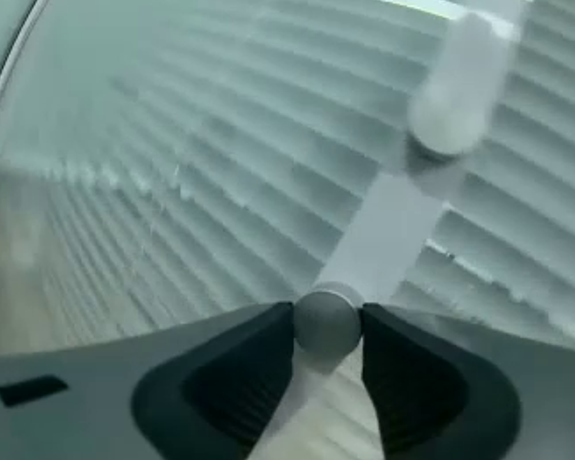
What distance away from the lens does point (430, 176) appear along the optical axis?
4.24 inches

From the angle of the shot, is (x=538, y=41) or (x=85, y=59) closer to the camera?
(x=538, y=41)

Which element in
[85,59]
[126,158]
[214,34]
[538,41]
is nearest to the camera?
[538,41]

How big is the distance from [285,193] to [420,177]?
3.52 inches

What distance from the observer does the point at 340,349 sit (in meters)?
0.111

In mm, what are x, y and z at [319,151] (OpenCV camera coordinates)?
(20, -50, 164)

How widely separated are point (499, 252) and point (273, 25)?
0.227 meters

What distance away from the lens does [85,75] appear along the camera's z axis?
1.010 ft

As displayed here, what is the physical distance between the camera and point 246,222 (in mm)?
187

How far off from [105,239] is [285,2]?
0.945 feet

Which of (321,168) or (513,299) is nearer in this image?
(513,299)

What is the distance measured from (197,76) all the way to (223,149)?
0.268 feet

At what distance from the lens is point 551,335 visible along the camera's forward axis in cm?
9.8

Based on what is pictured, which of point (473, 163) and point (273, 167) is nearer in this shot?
point (473, 163)

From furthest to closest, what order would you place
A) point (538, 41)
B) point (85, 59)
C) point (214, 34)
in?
point (85, 59), point (214, 34), point (538, 41)

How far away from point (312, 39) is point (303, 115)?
2.47 inches

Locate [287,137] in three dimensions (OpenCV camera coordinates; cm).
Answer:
(-0.1, -6.3, 17.4)

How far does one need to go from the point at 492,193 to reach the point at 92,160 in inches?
15.26

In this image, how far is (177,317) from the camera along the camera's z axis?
217mm

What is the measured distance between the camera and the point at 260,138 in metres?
0.182

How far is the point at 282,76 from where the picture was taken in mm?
175

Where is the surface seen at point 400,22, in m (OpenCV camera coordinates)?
(0.075, -0.140, 0.137)

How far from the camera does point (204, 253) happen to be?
20.3 cm
